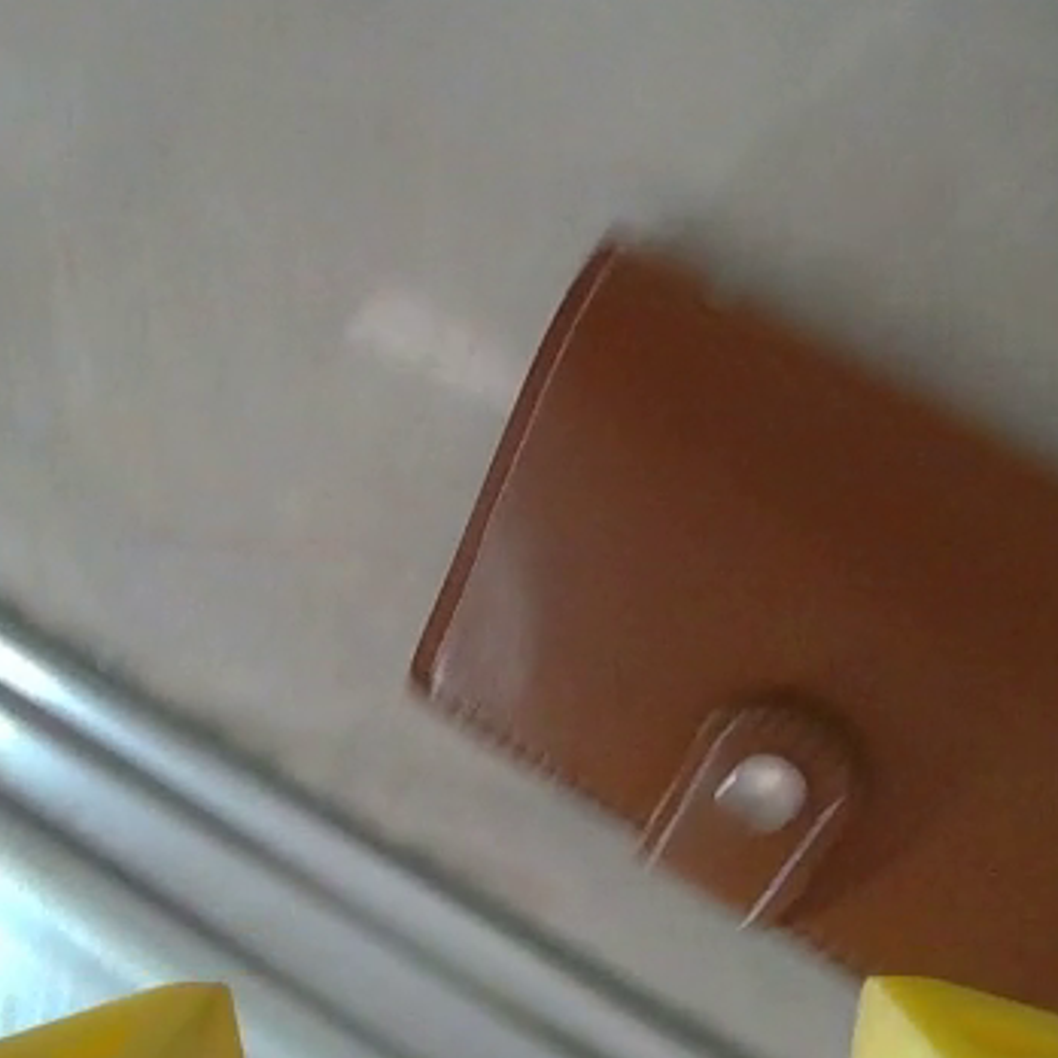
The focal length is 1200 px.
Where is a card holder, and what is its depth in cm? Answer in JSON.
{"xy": [904, 649], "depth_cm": 14.9}
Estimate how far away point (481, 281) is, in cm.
17.1
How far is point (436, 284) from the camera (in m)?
0.175
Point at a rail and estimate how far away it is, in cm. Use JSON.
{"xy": [25, 682], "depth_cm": 24.5}
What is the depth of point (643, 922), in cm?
20.2
